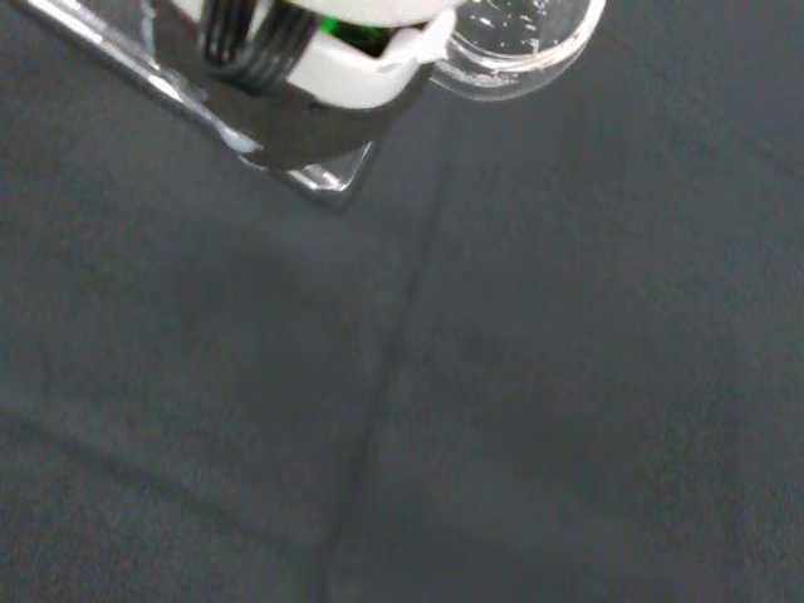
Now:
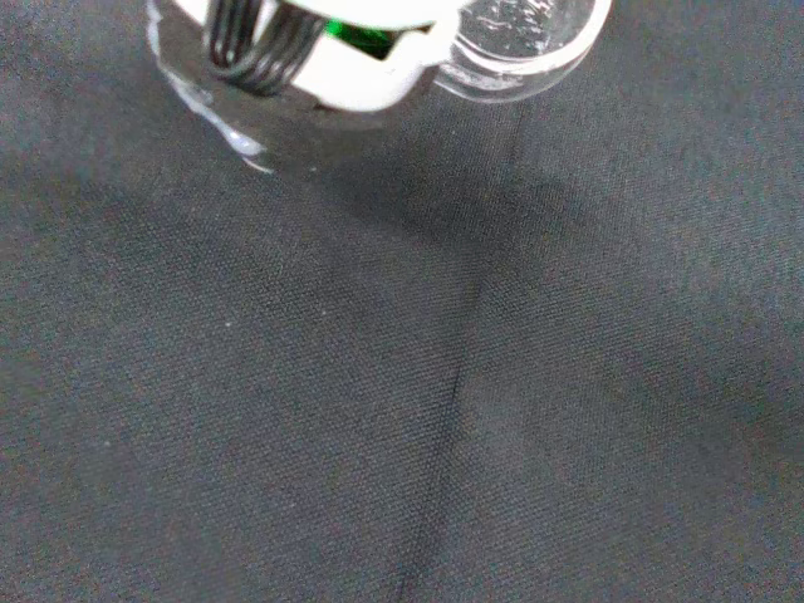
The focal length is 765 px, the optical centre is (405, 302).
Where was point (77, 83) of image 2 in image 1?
[136, 412]
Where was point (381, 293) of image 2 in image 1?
[287, 536]
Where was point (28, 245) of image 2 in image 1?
[113, 514]
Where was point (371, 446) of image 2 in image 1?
out of view
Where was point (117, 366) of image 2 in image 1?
[157, 583]
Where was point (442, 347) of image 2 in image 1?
[315, 567]
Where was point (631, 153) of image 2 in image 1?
[420, 447]
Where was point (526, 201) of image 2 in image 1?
[364, 478]
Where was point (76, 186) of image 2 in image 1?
[136, 477]
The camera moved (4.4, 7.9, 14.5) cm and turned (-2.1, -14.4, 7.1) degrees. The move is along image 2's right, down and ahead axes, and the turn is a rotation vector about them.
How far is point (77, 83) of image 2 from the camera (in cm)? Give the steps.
Match in image 1: (136, 412)
Lens distortion: small
Without the rotation = (136, 412) rotated by (2.1, 14.4, -7.1) degrees = (352, 398)
Disparity in y = 398 − 83 = 315 px
Pixels from centre = 398 − 302 = 96 px
Depth = (focal length × move down − pixels from centre × move ahead) / disparity = (765 × 7.9 − 96 × 14.5) / 315 = (6043.5 − 1392) / 315 = 4651.5 / 315 = 14.8 cm
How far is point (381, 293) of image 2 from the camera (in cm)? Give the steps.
Match in image 1: (287, 536)
Lens distortion: small
Without the rotation = (287, 536) rotated by (2.1, 14.4, -7.1) degrees = (508, 506)
Disparity in y = 506 − 293 = 213 px
Pixels from centre = 506 − 302 = 204 px
Depth = (focal length × move down − pixels from centre × move ahead) / disparity = (765 × 7.9 − 204 × 14.5) / 213 = (6043.5 − 2958) / 213 = 3085.5 / 213 = 14.5 cm
